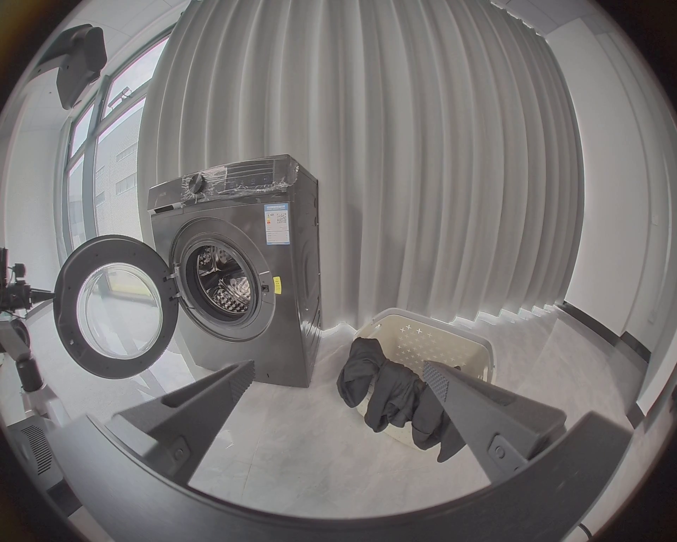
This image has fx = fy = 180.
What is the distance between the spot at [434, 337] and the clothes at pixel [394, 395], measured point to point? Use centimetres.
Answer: It's about 28.2 cm.
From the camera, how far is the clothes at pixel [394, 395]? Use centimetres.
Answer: It's 36.6 cm away.
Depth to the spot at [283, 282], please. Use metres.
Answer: About 0.520 m.
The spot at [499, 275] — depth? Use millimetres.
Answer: Somewhere near 986 mm.
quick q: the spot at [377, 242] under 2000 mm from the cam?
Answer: yes
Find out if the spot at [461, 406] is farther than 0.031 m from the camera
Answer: yes
